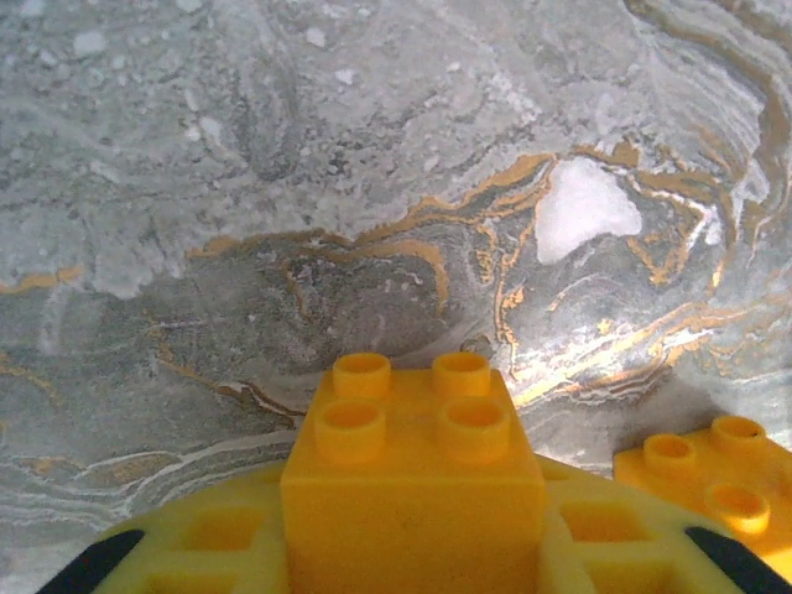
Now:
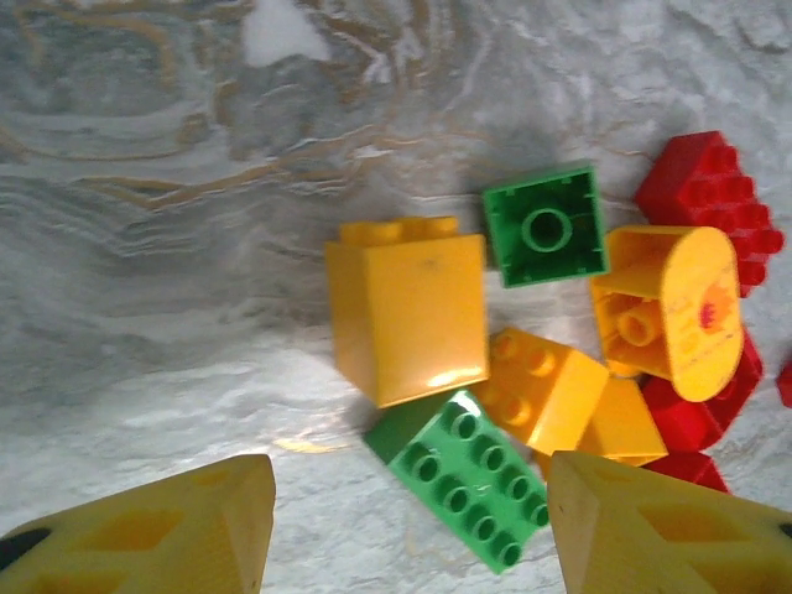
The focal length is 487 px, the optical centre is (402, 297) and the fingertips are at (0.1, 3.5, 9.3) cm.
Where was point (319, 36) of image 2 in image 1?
[631, 203]
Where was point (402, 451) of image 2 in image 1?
out of view
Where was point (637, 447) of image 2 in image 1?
out of view
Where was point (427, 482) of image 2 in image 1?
out of view
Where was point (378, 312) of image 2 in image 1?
out of view
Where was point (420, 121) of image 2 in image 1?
[754, 284]
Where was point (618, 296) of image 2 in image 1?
out of view
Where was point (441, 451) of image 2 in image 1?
out of view
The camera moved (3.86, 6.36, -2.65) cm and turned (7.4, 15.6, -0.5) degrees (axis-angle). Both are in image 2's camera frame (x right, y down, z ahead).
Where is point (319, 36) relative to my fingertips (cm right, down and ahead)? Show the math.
Match in image 1: (631, 203)
Lens distortion: small
Corrected for the turn = (631, 203) rotated by (-7.4, -15.6, 0.5) degrees = (482, 274)
Disparity in y = 274 - 36 = 238 px
Pixels from centre = 274 - 297 = -23 px
Depth = (focal length * move down - pixels from centre * move ahead) / disparity = (487 * 6.36 - (-23) * (-2.65)) / 238 = (3097.32 - 60.95) / 238 = 3036.37 / 238 = 12.8 cm
Right of the camera = (x - centre x) * depth / focal length = (319 - 402) * 12.8 / 487 = -2.2 cm
Down from the camera = (y - centre y) * depth / focal length = (36 - 297) * 12.8 / 487 = -6.9 cm
Offset = (right, down, depth) - fingertips = (-2.2, -6.9, 12.8) - (0.1, 3.5, 9.3) = (-2.3, -10.4, 3.5) cm
Between the fingers? no
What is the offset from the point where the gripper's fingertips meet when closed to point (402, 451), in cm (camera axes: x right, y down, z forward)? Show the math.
Match in image 1: out of view, so can't triangulate
Depth ≈ 13.2 cm
Right of the camera = (x - centre x) * depth / focal length = (402 - 402) * 13.2 / 487 = 0.0 cm
Down from the camera = (y - centre y) * depth / focal length = (451 - 297) * 13.2 / 487 = 4.2 cm
Offset = (right, down, depth) - fingertips = (0.0, 4.2, 13.2) - (0.1, 3.5, 9.3) = (-0.1, 0.7, 3.9) cm
Between the fingers? no
